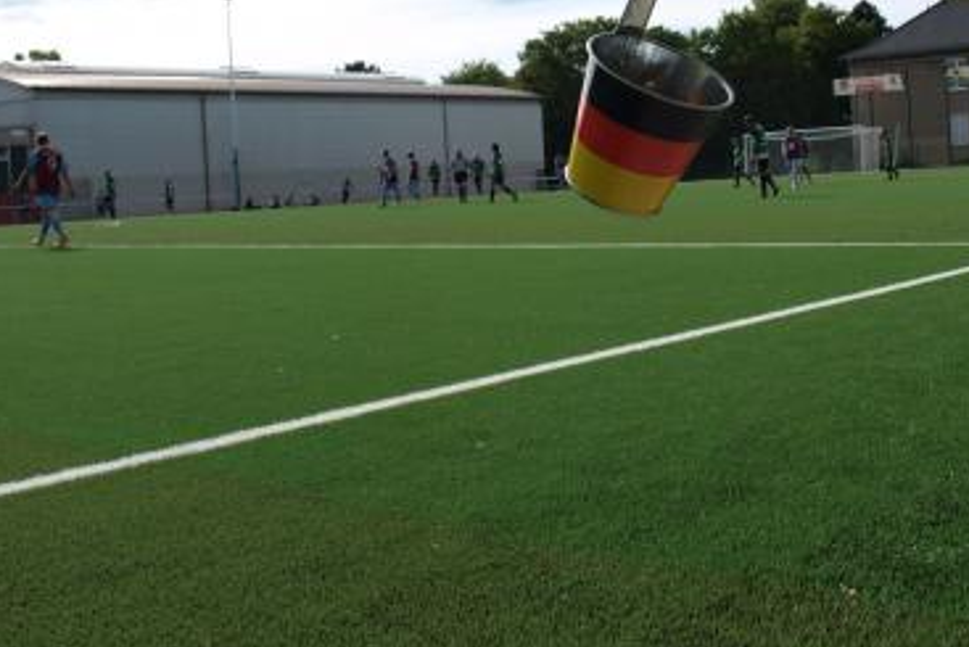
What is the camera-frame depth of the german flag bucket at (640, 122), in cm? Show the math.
Opposite edges: (663, 43), (634, 215)
Actual size across the view ≈ 21.9 cm
Size in the image = √((663 - 634)² + (215 - 43)²) = 174 px
Focal length ≈ 1270 px
Distance = focal length × actual size / size in the image = 1270 × 21.9 / 174 = 159.8 cm
